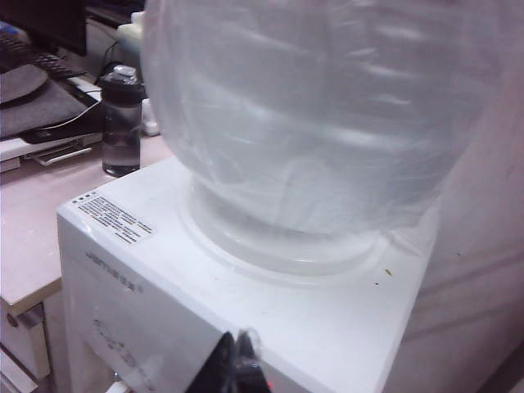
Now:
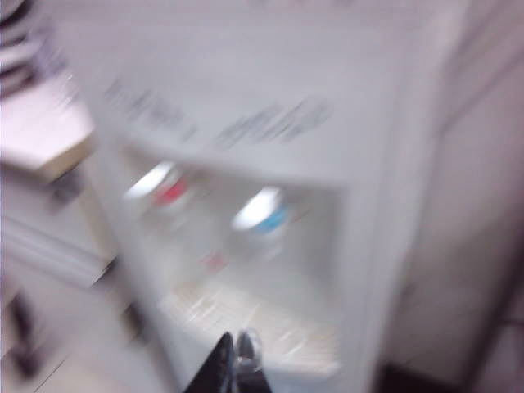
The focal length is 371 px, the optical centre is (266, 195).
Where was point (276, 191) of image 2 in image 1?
out of view
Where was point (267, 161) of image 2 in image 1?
out of view
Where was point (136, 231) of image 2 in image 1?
out of view
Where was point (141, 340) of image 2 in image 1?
out of view
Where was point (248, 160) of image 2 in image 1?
out of view
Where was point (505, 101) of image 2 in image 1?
[428, 357]
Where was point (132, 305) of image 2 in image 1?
out of view
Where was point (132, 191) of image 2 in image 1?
out of view
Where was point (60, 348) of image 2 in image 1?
out of view
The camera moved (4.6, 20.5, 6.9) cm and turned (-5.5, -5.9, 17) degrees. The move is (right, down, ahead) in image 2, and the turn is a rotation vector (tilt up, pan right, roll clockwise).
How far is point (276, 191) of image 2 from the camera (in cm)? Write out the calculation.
Match in image 1: out of view, so can't triangulate
Estimated depth ≈ 29.2 cm
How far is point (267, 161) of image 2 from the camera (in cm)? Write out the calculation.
Match in image 1: out of view, so can't triangulate
Estimated depth ≈ 27.0 cm
